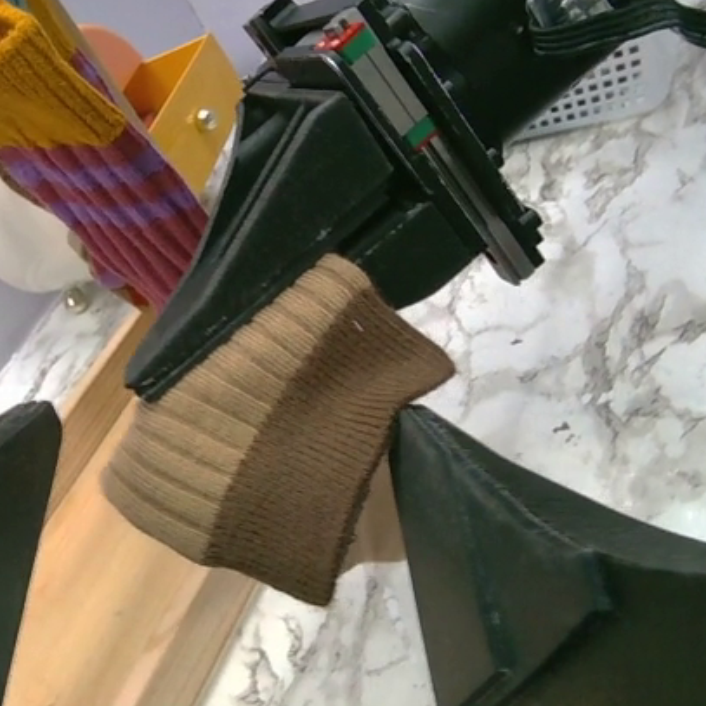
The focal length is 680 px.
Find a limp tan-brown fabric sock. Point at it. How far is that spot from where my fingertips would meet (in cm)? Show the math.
Where the fingertips would meet: pixel (221, 422), depth ≈ 14.9 cm
Limp tan-brown fabric sock: pixel (243, 470), depth ≈ 14.5 cm
Ahead = object depth − fingertip depth = 14.5 − 14.9 = -0.4 cm
Right of the fingertips ≈ 0.5 cm
Down from the fingertips ≈ 1.0 cm
Total distance = √(ahead² + right² + down²) = √((-0.4)² + 0.5² + 1.0²) = 1.2 cm
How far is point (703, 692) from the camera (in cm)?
5.3
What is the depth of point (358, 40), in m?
0.142
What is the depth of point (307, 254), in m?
0.152
